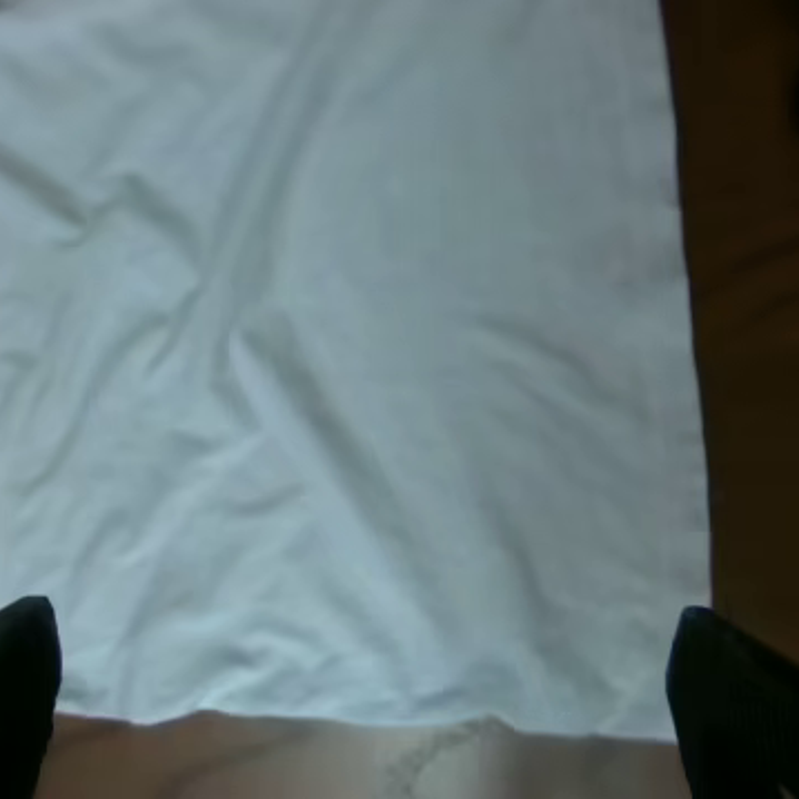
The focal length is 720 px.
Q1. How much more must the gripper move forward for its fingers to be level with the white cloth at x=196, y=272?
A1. Approx. 29.7 cm.

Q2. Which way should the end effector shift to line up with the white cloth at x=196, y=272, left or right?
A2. Left.

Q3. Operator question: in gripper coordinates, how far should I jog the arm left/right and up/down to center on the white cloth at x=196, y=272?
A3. Left by 9.0 cm, down by 2.7 cm.

